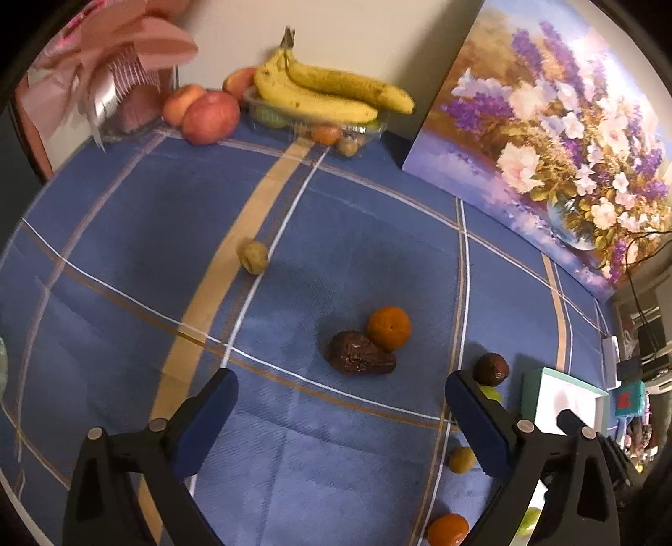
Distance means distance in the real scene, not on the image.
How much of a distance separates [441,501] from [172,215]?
37.5cm

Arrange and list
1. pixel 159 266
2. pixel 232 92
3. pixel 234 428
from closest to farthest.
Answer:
pixel 234 428 < pixel 159 266 < pixel 232 92

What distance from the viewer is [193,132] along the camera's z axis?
0.743 feet

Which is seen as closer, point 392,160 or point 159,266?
point 159,266

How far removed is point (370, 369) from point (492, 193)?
0.306m

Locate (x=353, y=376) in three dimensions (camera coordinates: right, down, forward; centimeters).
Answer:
(1.1, 6.4, 19.6)

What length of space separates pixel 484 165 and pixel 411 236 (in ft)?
0.534

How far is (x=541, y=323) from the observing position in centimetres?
27.4

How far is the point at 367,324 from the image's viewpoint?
0.703 ft

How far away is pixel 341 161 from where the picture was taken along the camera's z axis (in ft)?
0.958

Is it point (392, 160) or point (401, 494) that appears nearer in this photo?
point (401, 494)

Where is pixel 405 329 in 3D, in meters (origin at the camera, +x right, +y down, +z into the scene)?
(0.052, 0.027, 0.197)

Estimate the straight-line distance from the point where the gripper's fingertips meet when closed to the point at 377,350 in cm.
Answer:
6.4

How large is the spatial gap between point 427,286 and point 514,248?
200 mm

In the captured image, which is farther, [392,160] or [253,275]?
[392,160]

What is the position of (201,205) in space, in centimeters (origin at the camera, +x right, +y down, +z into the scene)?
(-13.8, -9.0, 22.0)

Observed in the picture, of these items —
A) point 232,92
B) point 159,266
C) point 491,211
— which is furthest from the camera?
point 491,211

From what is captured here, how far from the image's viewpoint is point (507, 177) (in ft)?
0.910

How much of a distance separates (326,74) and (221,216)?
22.4 cm

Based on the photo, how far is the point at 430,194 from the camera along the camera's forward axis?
30.9 cm

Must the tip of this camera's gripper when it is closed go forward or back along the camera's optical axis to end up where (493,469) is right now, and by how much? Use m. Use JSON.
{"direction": "back", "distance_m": 0.071}

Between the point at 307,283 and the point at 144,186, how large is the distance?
22.7 centimetres

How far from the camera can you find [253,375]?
0.581 feet

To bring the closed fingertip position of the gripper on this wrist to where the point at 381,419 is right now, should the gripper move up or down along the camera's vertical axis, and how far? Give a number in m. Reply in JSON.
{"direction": "down", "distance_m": 0.065}

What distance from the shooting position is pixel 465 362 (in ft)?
0.740

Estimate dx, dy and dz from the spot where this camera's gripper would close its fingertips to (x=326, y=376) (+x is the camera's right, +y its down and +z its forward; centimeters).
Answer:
(-1.0, 2.7, 6.1)

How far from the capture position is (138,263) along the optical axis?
18.1 cm
